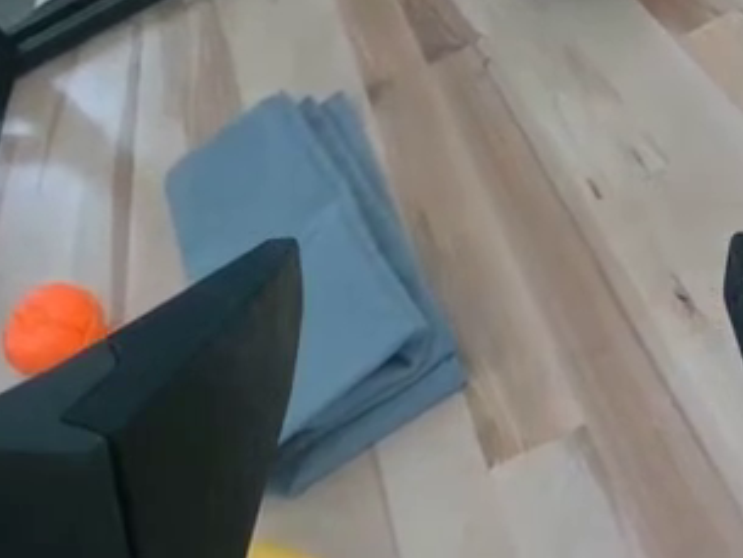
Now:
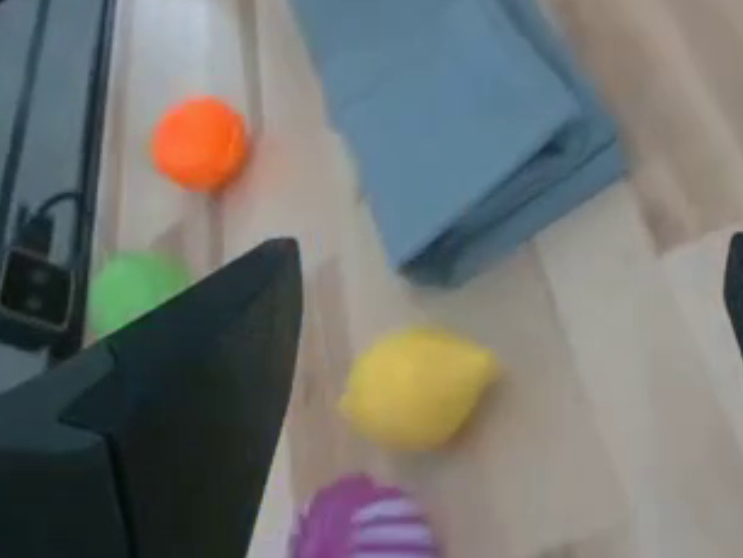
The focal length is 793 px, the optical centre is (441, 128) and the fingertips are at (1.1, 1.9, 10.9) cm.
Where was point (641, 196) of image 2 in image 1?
[476, 408]
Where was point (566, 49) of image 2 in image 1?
[418, 264]
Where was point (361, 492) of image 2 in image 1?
out of view
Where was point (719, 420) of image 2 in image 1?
out of view
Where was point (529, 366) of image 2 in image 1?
out of view
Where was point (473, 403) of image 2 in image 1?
out of view
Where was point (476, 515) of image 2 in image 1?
out of view
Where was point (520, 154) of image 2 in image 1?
[370, 360]
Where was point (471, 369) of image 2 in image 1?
out of view
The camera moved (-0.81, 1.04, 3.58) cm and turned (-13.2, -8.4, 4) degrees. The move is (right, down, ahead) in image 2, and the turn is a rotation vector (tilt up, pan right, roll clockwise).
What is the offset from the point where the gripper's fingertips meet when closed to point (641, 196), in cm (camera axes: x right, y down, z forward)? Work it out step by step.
Same point in image 1: (476, 408)
Lens distortion: small
Corrected for the turn = (476, 408) rotated by (13.2, 8.4, -4) degrees = (602, 211)
Shift in x = 602 − 641 = -39 px
Pixels from centre = 602 − 441 = 161 px
Depth = (focal length × move right − pixels from centre × move ahead) / shift = (793 × (-0.81) − 161 × 3.58) / (-39) = (-642.33 − 576.38) / (-39) = -1218.71 / (-39) = 31.2 cm
Right of the camera = (x − centre x) × depth / focal length = (641 − 441) × 31.2 / 793 = 7.9 cm
Down from the camera = (y − centre y) × depth / focal length = (196 − 128) × 31.2 / 793 = 2.7 cm
From the fingertips = (right, down, depth) − fingertips = (7.9, 2.7, 31.2) − (1.1, 1.9, 10.9) = (6.8, 0.8, 20.3) cm
Is that point where the fingertips would close? no
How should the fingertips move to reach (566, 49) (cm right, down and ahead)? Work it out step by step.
Same point in image 1: (418, 264)
Lens distortion: small
Corrected for the turn = (418, 264) rotated by (13.2, 8.4, -4) degrees = (538, 77)
Shift in x = 538 − 566 = -28 px
Pixels from centre = 538 − 441 = 97 px
Depth = (focal length × move right − pixels from centre × move ahead) / shift = (793 × (-0.81) − 97 × 3.58) / (-28) = (-642.33 − 347.26) / (-28) = -989.59 / (-28) = 35.3 cm
Right of the camera = (x − centre x) × depth / focal length = (566 − 441) × 35.3 / 793 = 5.6 cm
Down from the camera = (y − centre y) × depth / focal length = (49 − 128) × 35.3 / 793 = -3.5 cm
From the fingertips = (right, down, depth) − fingertips = (5.6, -3.5, 35.3) − (1.1, 1.9, 10.9) = (4.5, -5.4, 24.4) cm
Is that point where the fingertips would close? no
